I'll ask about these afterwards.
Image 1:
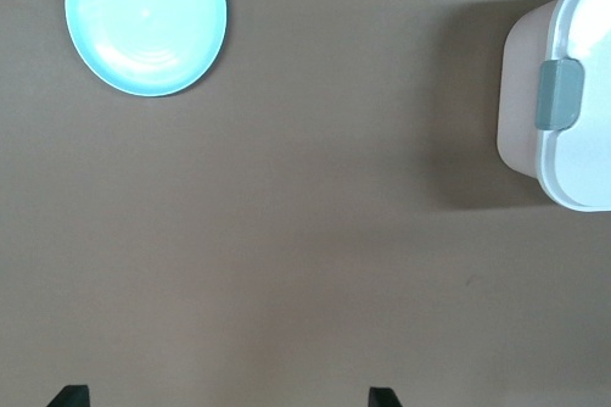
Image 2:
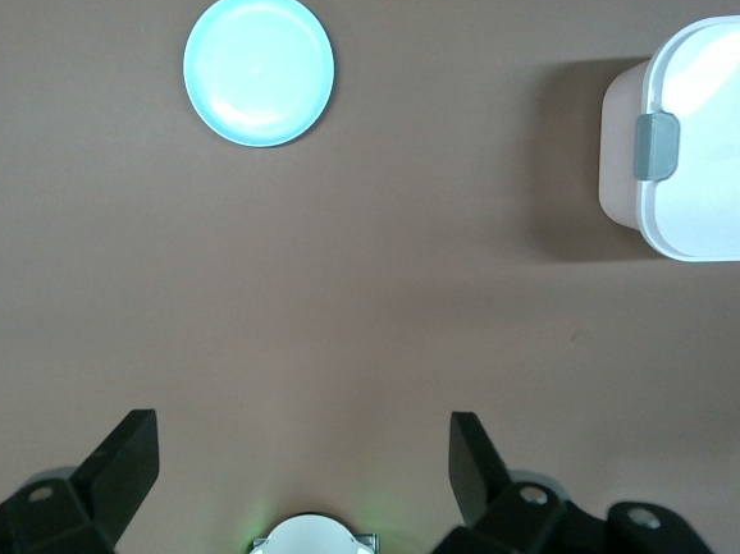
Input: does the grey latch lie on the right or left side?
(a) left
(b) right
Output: b
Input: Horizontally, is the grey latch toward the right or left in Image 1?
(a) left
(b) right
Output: b
